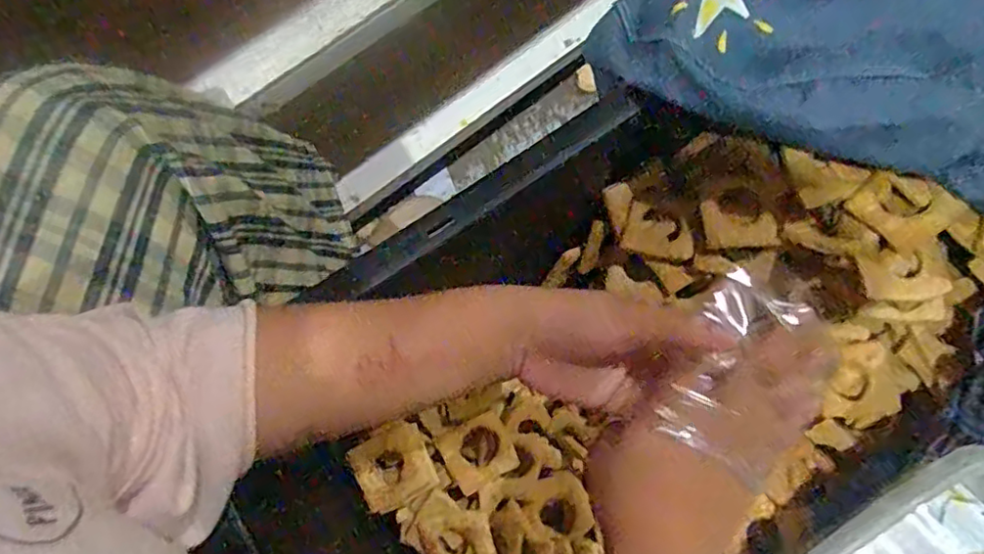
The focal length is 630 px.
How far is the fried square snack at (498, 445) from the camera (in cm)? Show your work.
Opposite edges: (446, 469), (508, 431)
True size ≈ 6.2 cm
Size in the image = √((508 - 446)² + (469 - 431)²) = 73 px
Depth = focal length · true size / size in the image = 630 · 6.2 / 73 = 53.5 cm
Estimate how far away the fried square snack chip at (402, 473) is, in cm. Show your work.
Opposite edges: (356, 481), (427, 449)
True size ≈ 6.5 cm
Size in the image = √((427 - 356)² + (481 - 449)²) = 78 px
Depth = focal length · true size / size in the image = 630 · 6.5 / 78 = 52.5 cm
